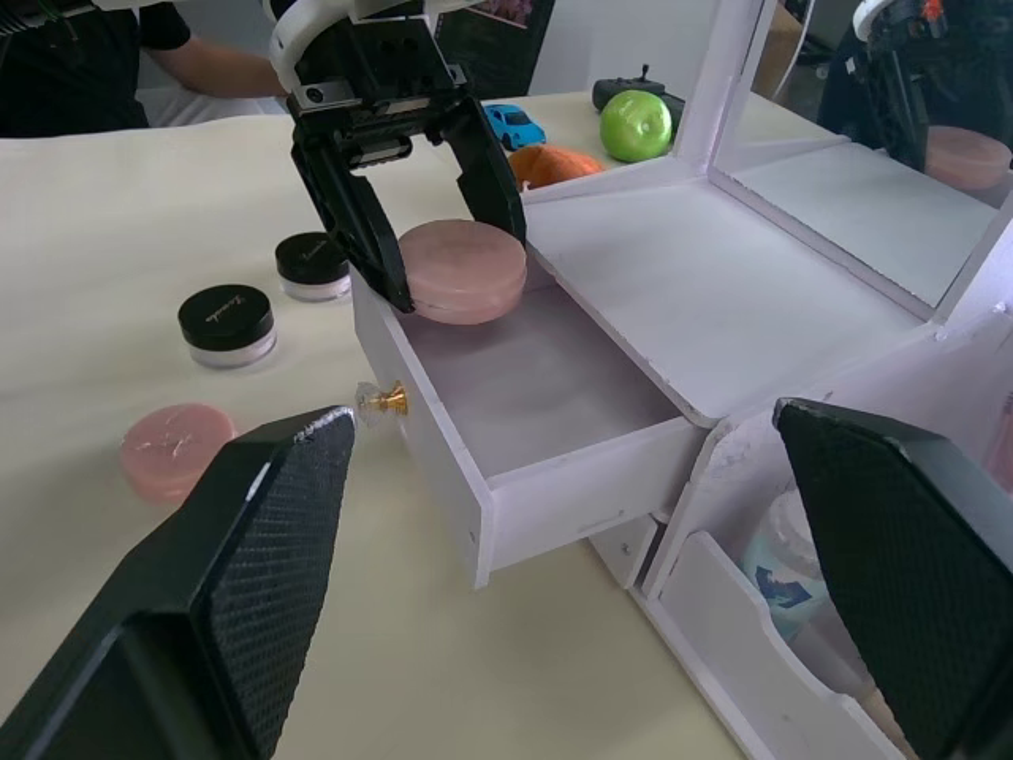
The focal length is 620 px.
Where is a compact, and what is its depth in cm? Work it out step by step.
Location: (227, 320)
Opposite edges: (185, 338), (270, 314)
Span in the image = √((270 - 185)² + (338 - 314)²) = 88 px
Actual span ≈ 5.0 cm
Depth = focal length · actual span / span in the image = 620 · 5.0 / 88 = 35.2 cm
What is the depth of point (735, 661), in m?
0.227
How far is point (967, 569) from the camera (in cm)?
6.1
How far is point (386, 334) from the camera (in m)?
0.242
